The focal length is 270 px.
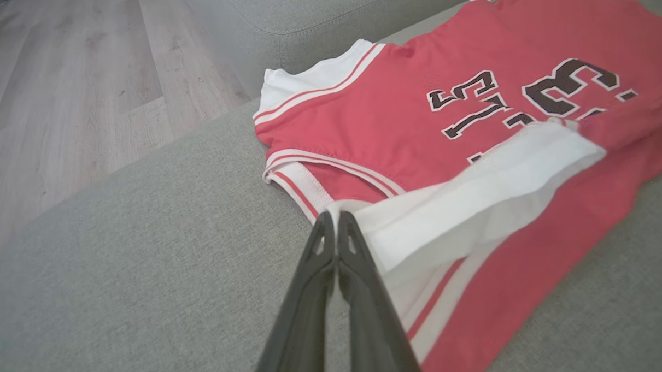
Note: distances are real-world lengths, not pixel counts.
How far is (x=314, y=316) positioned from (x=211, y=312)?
0.13 metres

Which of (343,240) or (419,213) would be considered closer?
(343,240)

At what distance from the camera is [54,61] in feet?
4.21

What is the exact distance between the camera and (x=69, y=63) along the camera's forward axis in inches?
48.86

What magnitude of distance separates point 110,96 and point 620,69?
1.37 metres

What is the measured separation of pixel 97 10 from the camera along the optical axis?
5.251 ft

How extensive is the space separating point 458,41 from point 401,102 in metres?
0.11

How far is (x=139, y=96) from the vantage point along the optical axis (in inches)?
38.84

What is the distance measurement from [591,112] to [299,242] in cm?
23.3

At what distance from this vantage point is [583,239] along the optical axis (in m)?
0.15

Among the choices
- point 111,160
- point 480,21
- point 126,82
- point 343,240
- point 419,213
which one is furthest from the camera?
point 126,82

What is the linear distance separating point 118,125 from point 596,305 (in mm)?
1195

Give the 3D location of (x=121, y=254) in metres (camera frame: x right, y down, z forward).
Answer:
(-0.158, 0.052, 0.197)

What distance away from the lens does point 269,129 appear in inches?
9.34

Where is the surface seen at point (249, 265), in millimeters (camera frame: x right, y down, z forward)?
(-53, 52, 171)

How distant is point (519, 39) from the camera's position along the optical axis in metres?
0.25

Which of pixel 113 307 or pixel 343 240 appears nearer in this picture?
pixel 343 240

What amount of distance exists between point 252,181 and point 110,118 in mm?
1049

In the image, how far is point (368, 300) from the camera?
0.218ft

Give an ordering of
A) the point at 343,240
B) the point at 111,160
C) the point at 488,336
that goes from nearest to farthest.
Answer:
the point at 343,240 < the point at 488,336 < the point at 111,160

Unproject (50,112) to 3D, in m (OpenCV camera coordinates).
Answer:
(-1.108, -0.293, 1.023)

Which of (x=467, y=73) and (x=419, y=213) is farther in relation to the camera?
(x=467, y=73)

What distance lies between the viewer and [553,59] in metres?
0.23
